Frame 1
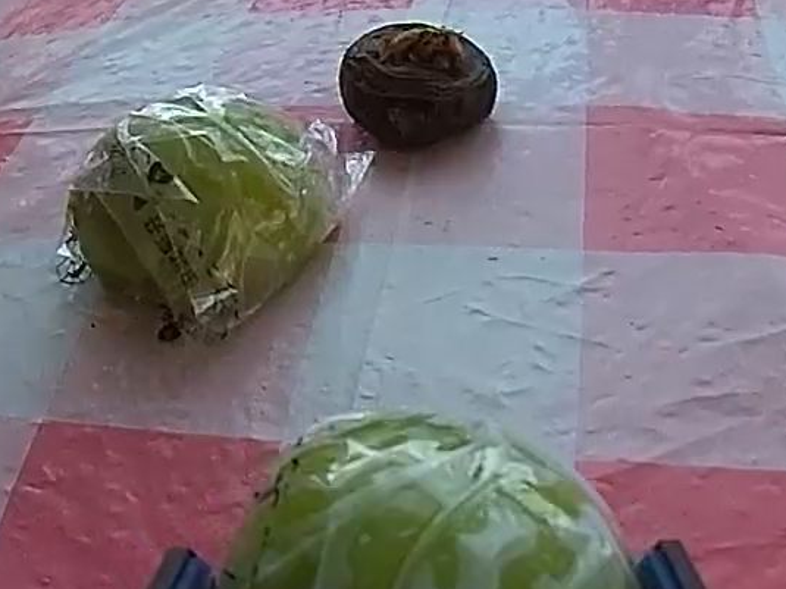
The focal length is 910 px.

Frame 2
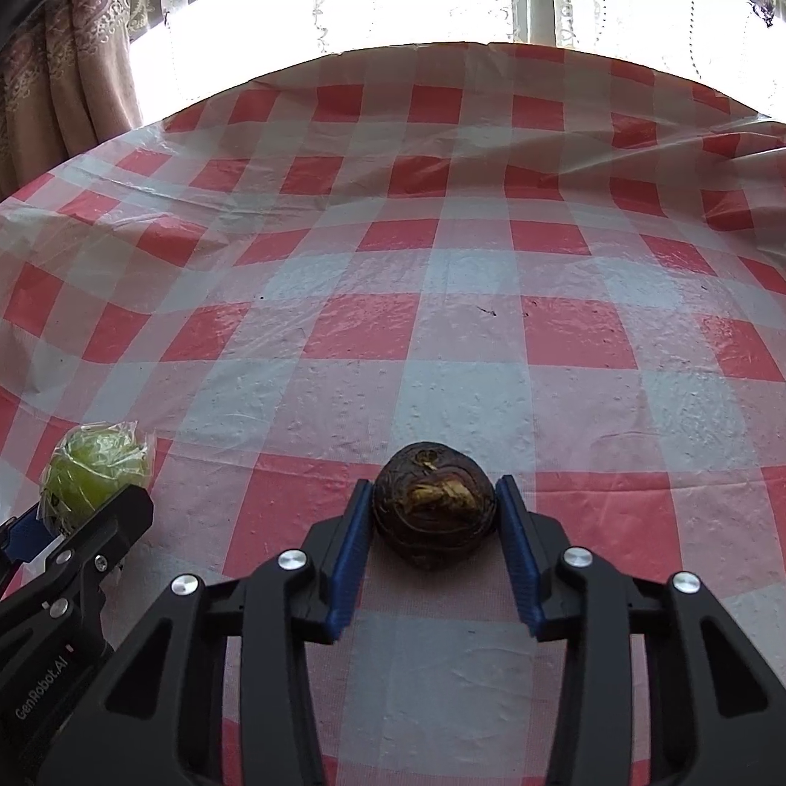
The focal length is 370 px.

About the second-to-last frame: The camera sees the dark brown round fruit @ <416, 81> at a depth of 0.223 metres.
